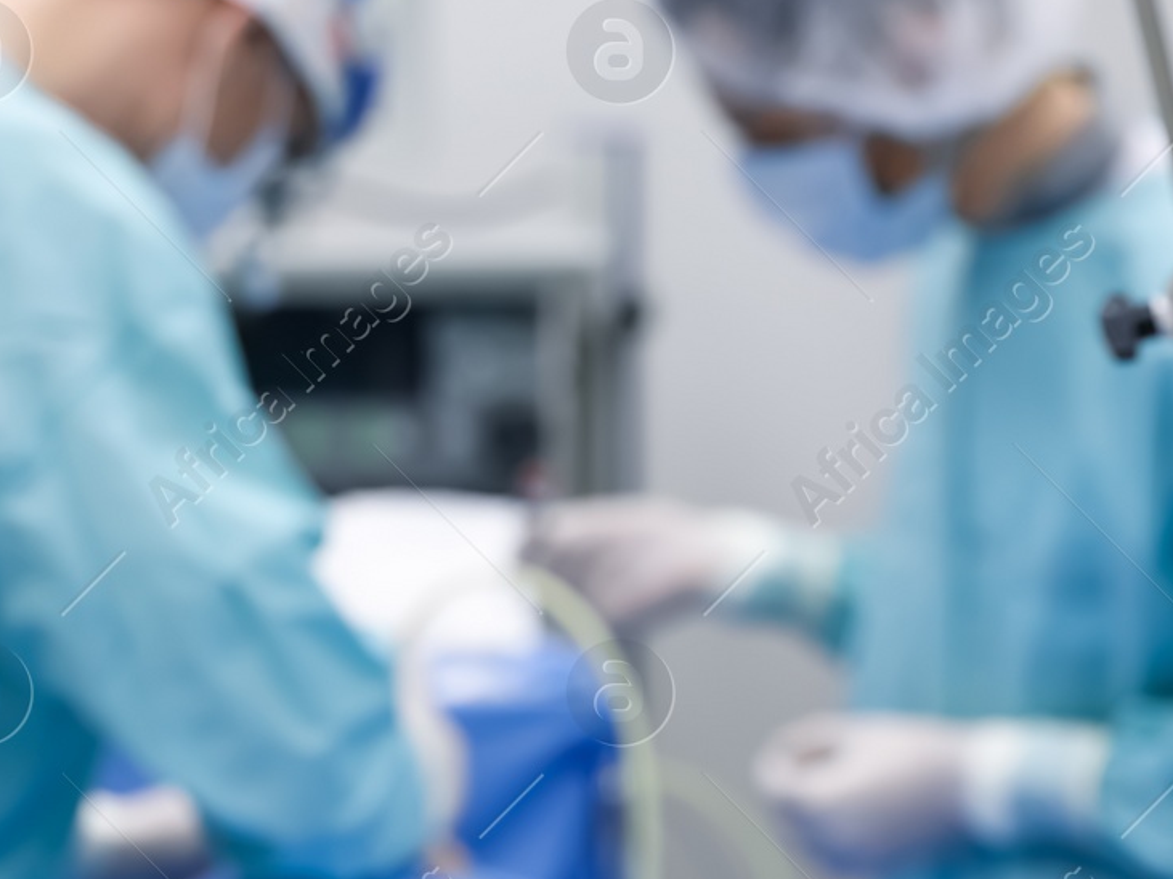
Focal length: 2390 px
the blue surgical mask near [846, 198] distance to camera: 169 centimetres.
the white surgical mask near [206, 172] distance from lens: 142 centimetres.
